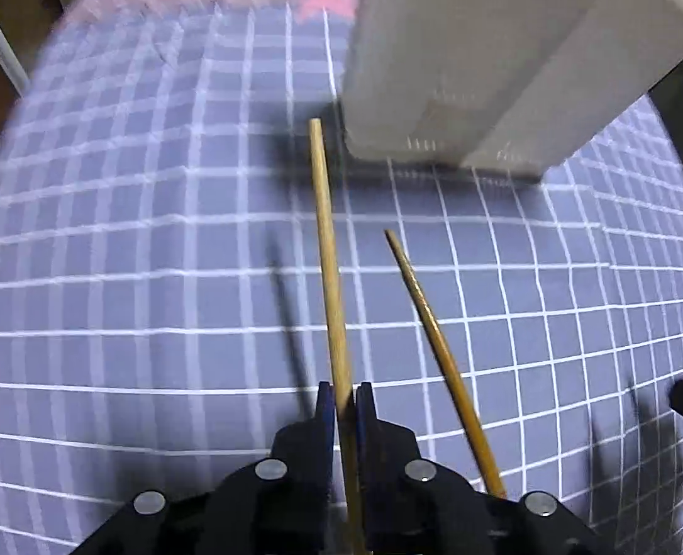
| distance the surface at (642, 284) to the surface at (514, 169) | 13 centimeters |
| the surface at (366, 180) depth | 20 centimeters |
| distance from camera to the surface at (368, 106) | 16 centimeters |
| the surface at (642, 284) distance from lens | 22 centimeters |
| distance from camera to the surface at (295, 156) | 20 centimeters |
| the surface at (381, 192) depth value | 20 centimeters |
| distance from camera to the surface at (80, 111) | 19 centimeters |
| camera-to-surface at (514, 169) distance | 22 centimeters |
